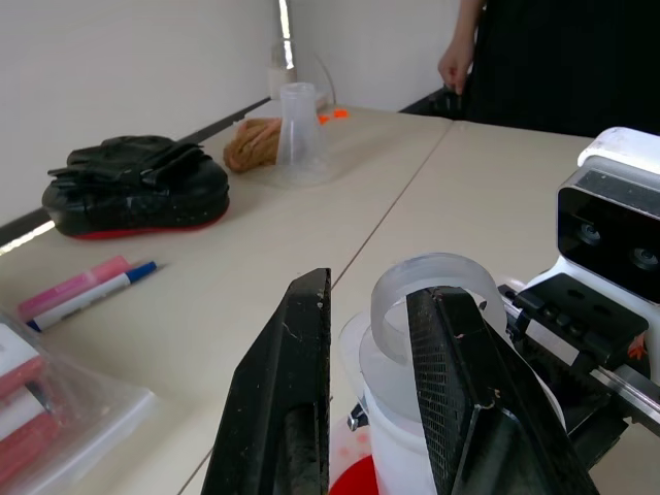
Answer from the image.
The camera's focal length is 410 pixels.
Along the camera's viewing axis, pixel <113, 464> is 27.2 centimeters out.
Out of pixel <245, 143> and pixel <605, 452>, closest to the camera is pixel <605, 452>.
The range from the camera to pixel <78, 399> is 29.3 centimeters.
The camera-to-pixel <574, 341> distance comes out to 13.6 centimeters.
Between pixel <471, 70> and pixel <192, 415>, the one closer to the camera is pixel <192, 415>.
